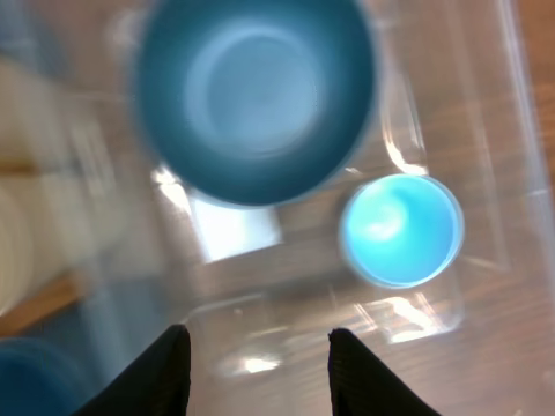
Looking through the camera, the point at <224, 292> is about 14.2in away.
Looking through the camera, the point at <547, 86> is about 12.7in away.
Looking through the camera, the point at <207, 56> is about 11.7in away.
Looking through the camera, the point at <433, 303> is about 13.8in away.
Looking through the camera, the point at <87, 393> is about 8.1in away.
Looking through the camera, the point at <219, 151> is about 12.0in away.
